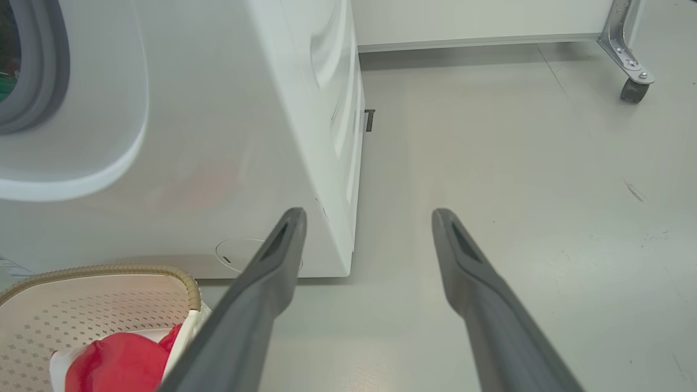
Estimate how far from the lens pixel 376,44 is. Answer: Around 75.9 cm.
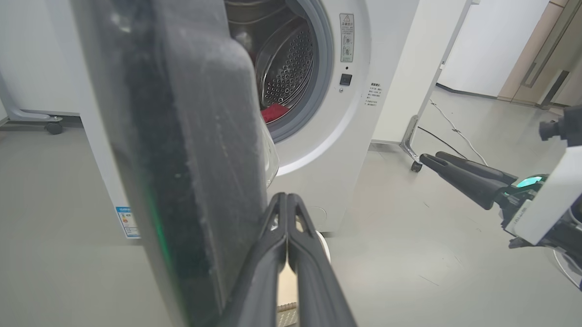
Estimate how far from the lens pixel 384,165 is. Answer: Around 111.8 cm.
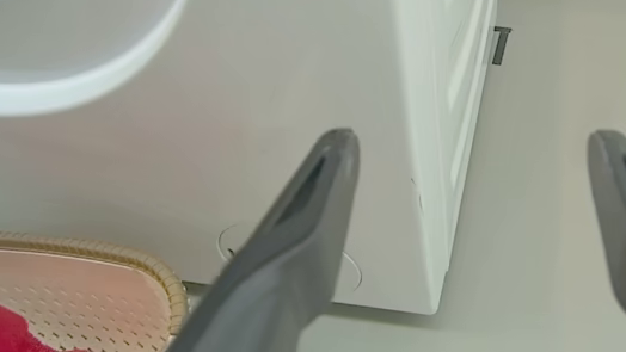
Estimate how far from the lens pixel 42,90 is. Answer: Around 38.6 cm.
